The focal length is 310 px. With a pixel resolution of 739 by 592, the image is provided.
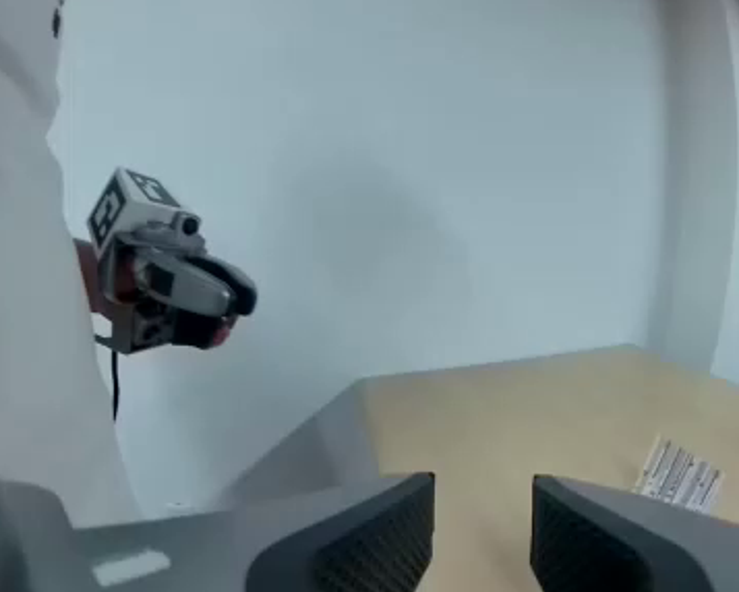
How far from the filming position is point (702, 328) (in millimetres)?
709

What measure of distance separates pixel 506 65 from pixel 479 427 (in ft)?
3.003

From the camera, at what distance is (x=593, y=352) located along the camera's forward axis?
806 mm

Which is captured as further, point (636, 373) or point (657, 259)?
point (657, 259)

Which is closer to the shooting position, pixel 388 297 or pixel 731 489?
pixel 731 489

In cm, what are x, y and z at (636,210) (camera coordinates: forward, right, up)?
(79.1, 87.3, 32.6)

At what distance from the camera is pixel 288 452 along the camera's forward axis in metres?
0.800

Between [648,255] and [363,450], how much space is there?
1167 mm

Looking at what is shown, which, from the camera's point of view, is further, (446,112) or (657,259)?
(657,259)

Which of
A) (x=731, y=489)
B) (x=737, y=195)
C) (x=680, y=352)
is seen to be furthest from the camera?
(x=680, y=352)

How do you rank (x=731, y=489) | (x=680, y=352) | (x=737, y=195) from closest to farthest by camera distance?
(x=731, y=489) → (x=737, y=195) → (x=680, y=352)

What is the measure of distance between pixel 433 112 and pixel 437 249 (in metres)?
0.341

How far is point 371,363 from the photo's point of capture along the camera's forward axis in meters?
0.786

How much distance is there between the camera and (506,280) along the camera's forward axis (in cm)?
78.6

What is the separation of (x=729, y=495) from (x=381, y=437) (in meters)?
0.564

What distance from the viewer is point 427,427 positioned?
0.536 meters

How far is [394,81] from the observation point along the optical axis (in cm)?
69.9

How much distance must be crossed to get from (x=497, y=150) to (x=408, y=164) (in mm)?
243

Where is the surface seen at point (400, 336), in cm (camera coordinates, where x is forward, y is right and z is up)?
(78.4, 7.5, -10.0)

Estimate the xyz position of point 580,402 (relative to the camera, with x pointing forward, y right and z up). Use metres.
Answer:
(0.530, 0.433, -0.227)

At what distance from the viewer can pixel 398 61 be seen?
691mm

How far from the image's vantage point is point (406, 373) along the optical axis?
79.6 centimetres

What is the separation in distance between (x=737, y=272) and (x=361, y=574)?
4.637 feet
